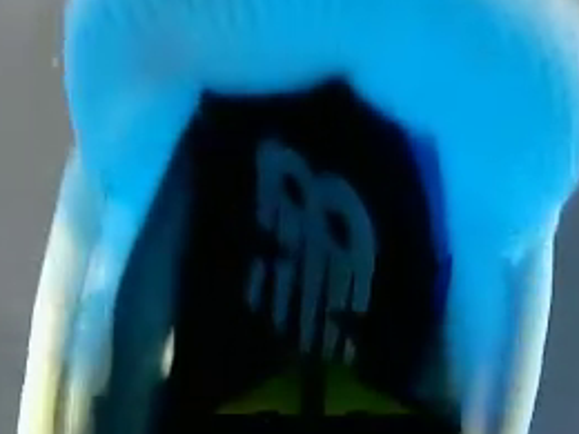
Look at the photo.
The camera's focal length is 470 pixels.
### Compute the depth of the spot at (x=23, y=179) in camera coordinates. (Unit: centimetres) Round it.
14 cm.

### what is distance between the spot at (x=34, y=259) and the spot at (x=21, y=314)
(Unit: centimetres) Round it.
2 cm.

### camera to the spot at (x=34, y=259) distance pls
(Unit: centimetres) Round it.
14 cm.

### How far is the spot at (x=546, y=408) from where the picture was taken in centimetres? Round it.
14 cm.

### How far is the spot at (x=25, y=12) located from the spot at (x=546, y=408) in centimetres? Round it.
24 cm.

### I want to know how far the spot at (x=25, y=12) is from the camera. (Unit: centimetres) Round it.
14 cm.

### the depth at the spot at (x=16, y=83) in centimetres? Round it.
14 cm.

